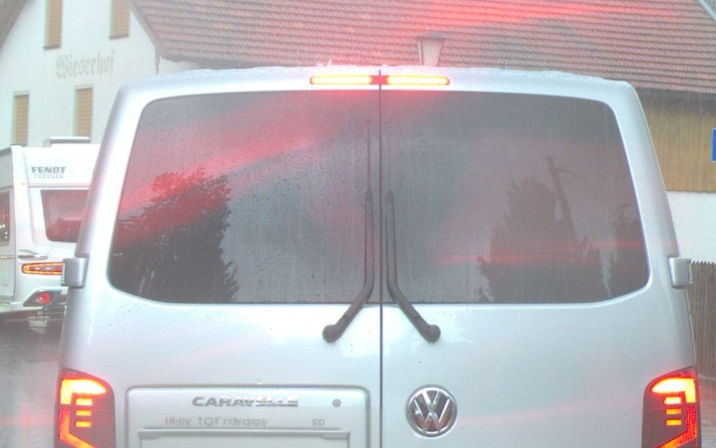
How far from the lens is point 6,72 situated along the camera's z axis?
56.7 meters

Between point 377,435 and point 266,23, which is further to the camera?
point 266,23

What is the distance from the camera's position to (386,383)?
19.6 ft

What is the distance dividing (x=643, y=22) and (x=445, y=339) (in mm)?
47255

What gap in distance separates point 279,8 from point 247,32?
1.62 metres

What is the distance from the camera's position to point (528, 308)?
19.6 feet

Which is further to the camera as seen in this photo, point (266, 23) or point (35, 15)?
point (35, 15)

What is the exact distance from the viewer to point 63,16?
2119 inches

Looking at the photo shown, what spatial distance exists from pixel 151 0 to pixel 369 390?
4154cm

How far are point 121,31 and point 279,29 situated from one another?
510cm

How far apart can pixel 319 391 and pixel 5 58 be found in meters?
51.6

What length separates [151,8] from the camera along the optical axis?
49700 mm

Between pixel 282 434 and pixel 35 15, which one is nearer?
pixel 282 434

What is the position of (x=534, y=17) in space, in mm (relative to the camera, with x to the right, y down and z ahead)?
(4002, -4655, 51064)

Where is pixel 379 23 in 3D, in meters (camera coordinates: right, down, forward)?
(0.47, -4.30, 48.75)

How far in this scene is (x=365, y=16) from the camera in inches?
1923

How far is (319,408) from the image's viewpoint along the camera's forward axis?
6.00 meters

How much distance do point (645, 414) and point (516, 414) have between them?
0.35 m

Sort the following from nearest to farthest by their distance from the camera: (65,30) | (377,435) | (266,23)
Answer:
(377,435) < (266,23) < (65,30)

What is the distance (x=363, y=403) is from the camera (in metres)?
5.95

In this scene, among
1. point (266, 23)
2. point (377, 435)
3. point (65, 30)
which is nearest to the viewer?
point (377, 435)

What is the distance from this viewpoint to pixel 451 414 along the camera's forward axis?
19.4 feet

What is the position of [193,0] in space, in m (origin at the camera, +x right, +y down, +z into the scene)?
(-3.44, -4.64, 47.40)
